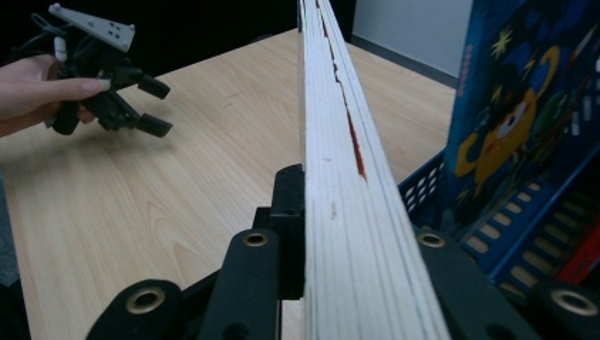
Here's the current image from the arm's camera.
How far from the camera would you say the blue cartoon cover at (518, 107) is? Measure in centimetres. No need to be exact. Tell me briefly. Looks like 22 centimetres.
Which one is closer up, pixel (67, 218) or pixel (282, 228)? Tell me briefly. The closer one is pixel (282, 228).
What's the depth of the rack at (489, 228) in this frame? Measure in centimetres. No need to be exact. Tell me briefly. Depth: 31 centimetres.
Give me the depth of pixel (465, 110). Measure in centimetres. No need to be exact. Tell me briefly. Roughly 18 centimetres.
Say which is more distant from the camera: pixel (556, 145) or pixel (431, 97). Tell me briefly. Pixel (431, 97) is farther.
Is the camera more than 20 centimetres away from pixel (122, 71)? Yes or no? Yes
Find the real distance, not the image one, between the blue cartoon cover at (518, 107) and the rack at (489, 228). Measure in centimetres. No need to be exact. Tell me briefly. Straight line: 14 centimetres.
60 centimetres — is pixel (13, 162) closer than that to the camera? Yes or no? Yes
